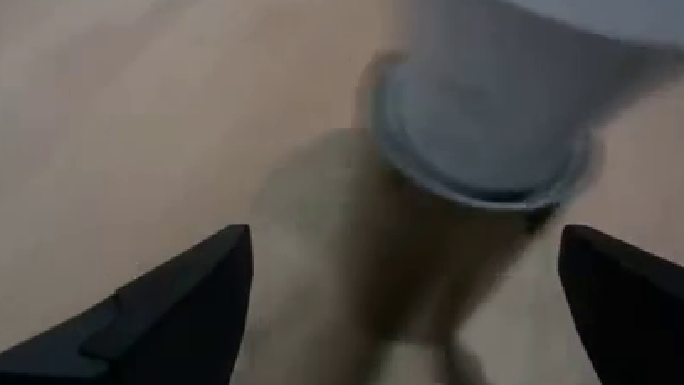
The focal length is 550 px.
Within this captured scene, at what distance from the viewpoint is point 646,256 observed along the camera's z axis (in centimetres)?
9.0

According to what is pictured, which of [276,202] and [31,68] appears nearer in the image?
[276,202]

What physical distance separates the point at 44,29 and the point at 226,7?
6.7cm

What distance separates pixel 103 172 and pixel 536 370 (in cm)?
13.6

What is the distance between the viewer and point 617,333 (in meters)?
0.087

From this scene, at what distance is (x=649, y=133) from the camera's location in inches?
7.93

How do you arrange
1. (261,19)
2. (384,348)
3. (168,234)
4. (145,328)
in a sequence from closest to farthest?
(145,328)
(384,348)
(168,234)
(261,19)

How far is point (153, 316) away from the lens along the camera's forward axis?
69mm

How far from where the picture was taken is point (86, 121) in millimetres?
178

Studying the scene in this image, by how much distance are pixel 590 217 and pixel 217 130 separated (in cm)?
12.6

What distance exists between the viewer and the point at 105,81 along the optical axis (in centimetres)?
18.8

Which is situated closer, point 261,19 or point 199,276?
point 199,276

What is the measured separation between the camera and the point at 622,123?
0.203 metres

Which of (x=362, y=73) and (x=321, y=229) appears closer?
(x=321, y=229)

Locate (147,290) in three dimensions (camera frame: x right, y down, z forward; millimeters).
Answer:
(-27, 13, 77)

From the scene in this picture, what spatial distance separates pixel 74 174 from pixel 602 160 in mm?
176

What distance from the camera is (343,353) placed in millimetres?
137

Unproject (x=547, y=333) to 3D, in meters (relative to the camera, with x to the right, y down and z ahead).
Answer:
(0.055, 0.037, 0.146)

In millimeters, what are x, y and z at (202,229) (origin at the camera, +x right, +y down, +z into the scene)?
(-41, 11, 161)

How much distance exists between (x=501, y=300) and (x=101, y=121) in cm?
13.6

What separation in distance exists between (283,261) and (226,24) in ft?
0.356

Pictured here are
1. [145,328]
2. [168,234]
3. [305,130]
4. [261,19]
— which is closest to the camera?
[145,328]

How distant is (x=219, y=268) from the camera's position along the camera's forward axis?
87 millimetres
